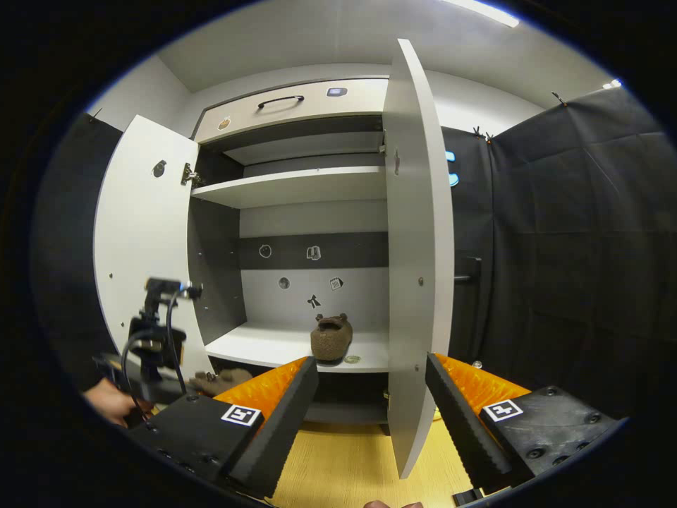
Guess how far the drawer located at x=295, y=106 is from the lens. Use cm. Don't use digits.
Forty-one centimetres

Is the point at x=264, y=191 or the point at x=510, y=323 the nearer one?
The point at x=264, y=191

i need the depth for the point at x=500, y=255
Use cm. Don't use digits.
One hundred one centimetres

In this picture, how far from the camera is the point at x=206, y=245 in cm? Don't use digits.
Fifty-five centimetres

